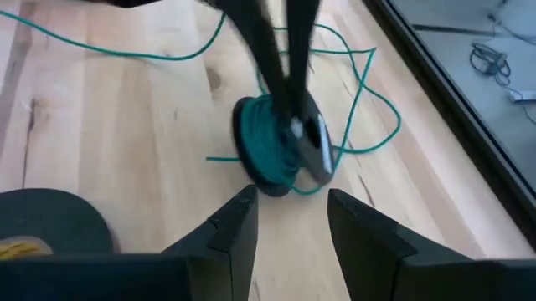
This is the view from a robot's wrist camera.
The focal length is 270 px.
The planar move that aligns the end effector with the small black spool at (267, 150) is 1.2cm to the left and 0.1cm up.
